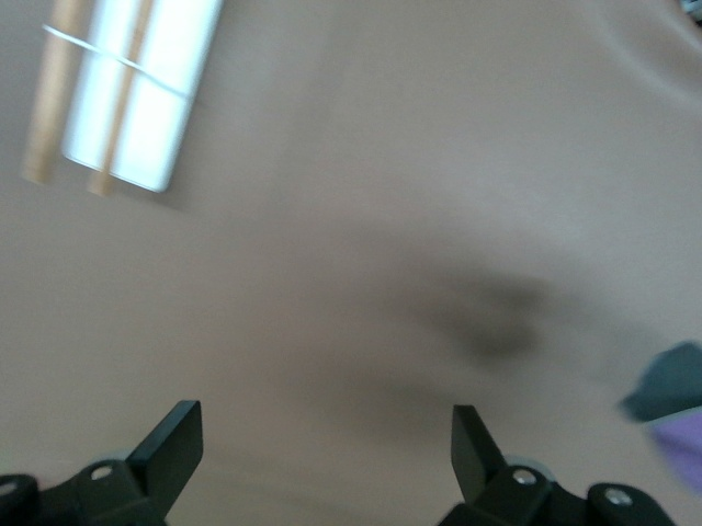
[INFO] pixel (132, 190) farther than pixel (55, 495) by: 375 millimeters
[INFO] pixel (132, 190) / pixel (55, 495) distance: 440 millimeters
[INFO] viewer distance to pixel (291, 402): 570 millimeters
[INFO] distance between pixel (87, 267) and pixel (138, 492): 483 millimeters
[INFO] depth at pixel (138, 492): 99 millimeters
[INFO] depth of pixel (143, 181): 468 millimeters
